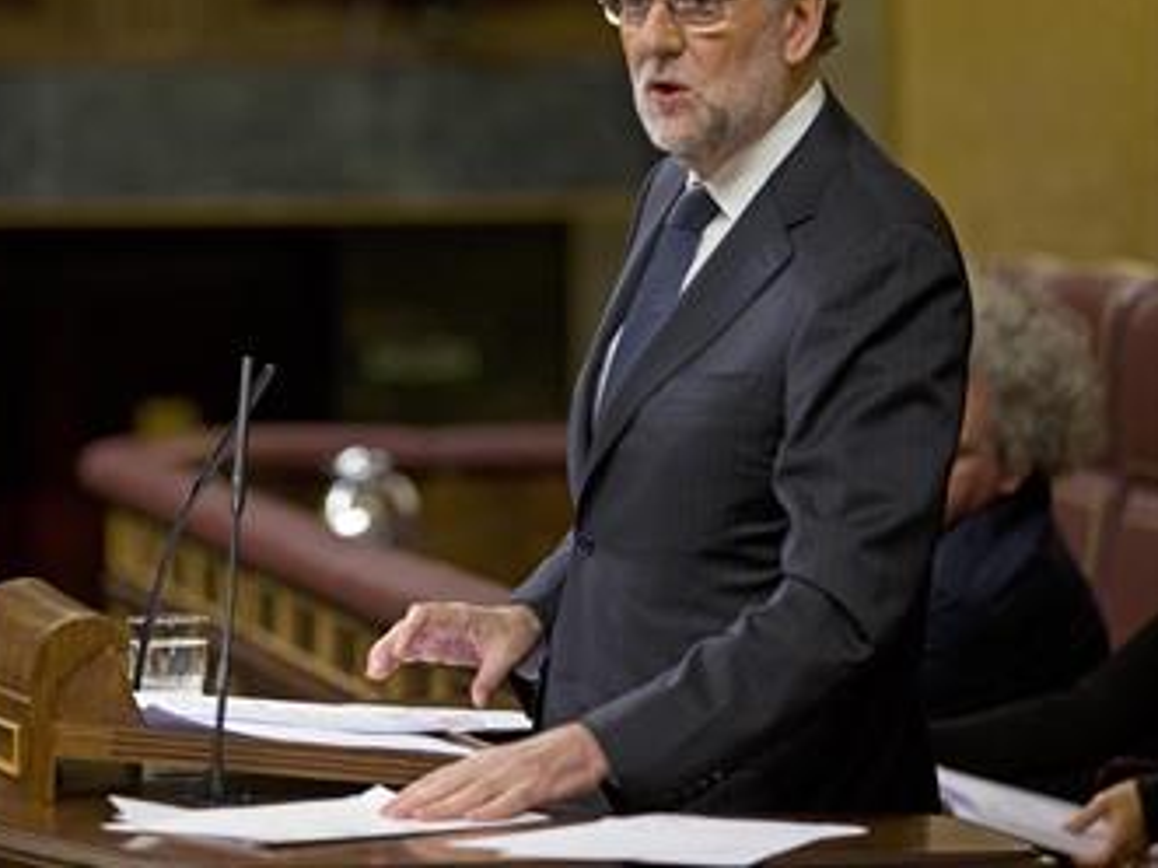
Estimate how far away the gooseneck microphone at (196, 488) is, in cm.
593.4
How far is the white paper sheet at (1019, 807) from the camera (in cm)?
795.1
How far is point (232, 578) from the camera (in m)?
5.514
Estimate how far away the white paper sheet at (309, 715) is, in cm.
584.0
